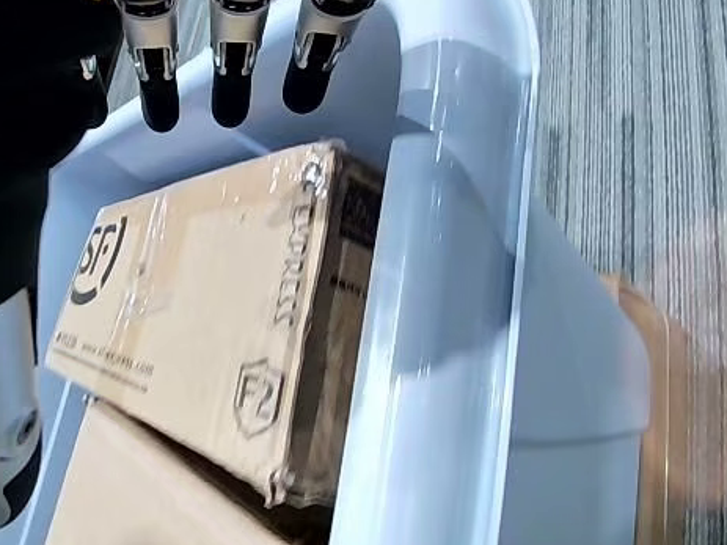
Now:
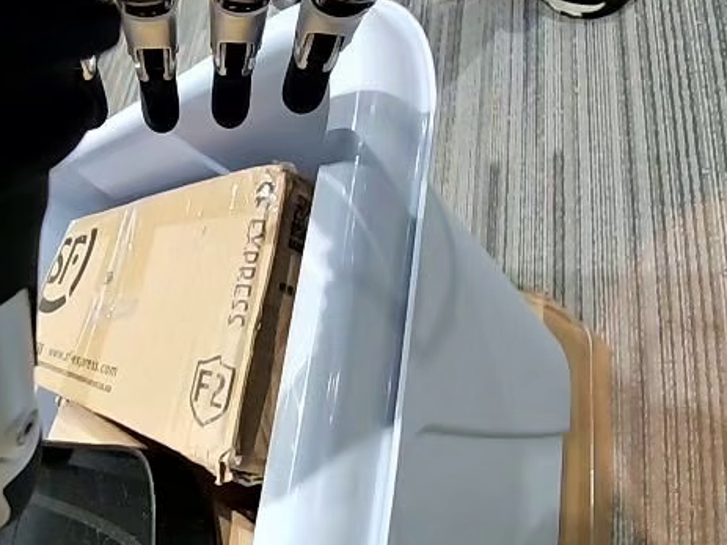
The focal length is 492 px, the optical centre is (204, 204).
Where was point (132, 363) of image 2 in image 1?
[169, 363]
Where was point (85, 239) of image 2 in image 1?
[115, 228]
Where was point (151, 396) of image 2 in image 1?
[189, 400]
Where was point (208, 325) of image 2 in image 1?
[250, 325]
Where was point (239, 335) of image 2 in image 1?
[287, 336]
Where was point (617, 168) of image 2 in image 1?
[696, 132]
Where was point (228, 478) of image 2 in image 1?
[279, 500]
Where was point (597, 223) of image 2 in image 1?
[672, 194]
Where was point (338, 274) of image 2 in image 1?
[421, 282]
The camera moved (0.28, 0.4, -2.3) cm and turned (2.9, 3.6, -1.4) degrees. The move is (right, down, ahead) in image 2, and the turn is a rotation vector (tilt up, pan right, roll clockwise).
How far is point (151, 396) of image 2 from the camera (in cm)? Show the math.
Match in image 1: (189, 400)
Lens distortion: small
Without the rotation = (189, 400) rotated by (-2.9, -3.6, 1.4) degrees = (152, 430)
Shift in y = 430 - 396 = 34 px
Pixels from centre = 430 - 204 = 226 px
Depth = (focal length * move down - pixels from centre * move ahead) / shift = (492 * 0.4 - 226 * (-2.3)) / 34 = (196.8 - (-519.8)) / 34 = 716.6 / 34 = 21.1 cm
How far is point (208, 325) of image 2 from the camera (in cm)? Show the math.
Match in image 1: (250, 325)
Lens distortion: small
Without the rotation = (250, 325) rotated by (-2.9, -3.6, 1.4) degrees = (216, 352)
Shift in y = 352 - 325 = 27 px
Pixels from centre = 352 - 204 = 148 px
Depth = (focal length * move down - pixels from centre * move ahead) / shift = (492 * 0.4 - 148 * (-2.3)) / 27 = (196.8 - (-340.4)) / 27 = 537.2 / 27 = 19.9 cm
